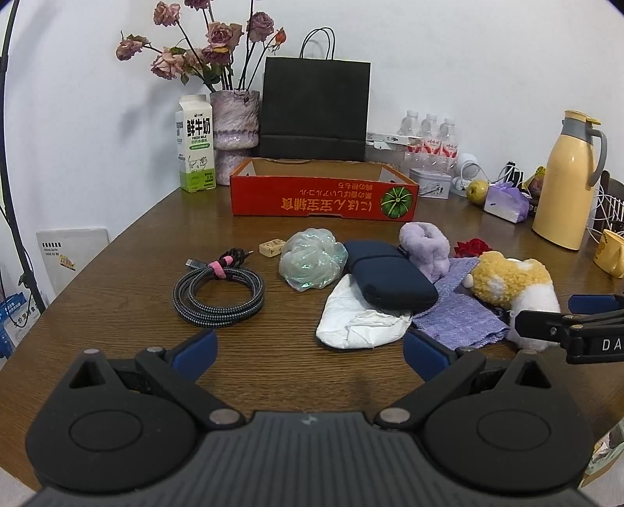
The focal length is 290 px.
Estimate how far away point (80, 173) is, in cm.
72.4
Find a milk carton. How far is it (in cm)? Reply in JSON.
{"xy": [194, 117], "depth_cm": 56.0}
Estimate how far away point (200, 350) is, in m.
0.117
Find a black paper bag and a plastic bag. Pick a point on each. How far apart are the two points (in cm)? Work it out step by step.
Black paper bag: pixel (315, 103), depth ~ 61.3 cm
Plastic bag: pixel (312, 259), depth ~ 28.0 cm
Difference in the image plane ~ 36.8 cm
Depth difference = 61.3 - 28.0 = 33.3 cm
Total distance = sqrt(difference in the image plane**2 + depth difference**2) = sqrt(36.8**2 + 33.3**2) = 49.6 cm
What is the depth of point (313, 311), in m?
0.268
